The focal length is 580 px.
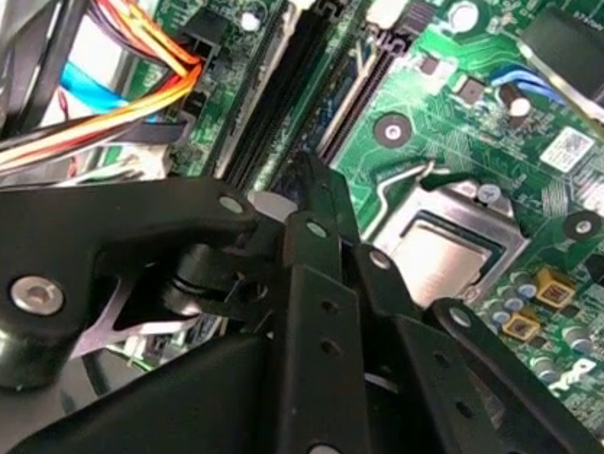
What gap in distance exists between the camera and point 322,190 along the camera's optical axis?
15.3 cm

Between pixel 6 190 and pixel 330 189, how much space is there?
88 millimetres

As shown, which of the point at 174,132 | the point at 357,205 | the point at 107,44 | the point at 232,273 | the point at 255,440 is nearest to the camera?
the point at 255,440

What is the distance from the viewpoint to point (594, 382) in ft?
0.793

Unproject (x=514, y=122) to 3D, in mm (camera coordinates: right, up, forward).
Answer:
(65, 32, 179)

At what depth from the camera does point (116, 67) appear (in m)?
0.179

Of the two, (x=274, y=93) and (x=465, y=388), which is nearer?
(x=465, y=388)

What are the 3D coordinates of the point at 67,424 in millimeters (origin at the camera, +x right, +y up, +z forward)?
(-26, -22, 63)

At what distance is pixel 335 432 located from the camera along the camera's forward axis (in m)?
0.071

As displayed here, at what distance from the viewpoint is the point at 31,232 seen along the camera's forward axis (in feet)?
0.268

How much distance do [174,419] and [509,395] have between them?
0.221 feet

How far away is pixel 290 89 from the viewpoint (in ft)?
0.565

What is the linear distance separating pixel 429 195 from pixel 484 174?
0.019 metres

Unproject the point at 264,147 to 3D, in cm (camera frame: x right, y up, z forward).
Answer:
(-1.2, 2.5, 18.3)

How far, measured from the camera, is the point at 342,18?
0.527 ft

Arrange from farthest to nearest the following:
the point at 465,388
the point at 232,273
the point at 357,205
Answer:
1. the point at 357,205
2. the point at 232,273
3. the point at 465,388

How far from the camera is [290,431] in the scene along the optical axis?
2.65 inches

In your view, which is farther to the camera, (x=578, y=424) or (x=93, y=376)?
(x=93, y=376)

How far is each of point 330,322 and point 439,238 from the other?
0.374 ft

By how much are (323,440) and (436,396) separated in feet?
0.085

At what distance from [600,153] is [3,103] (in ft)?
0.562

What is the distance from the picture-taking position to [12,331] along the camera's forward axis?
66 mm

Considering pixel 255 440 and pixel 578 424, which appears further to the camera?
pixel 578 424
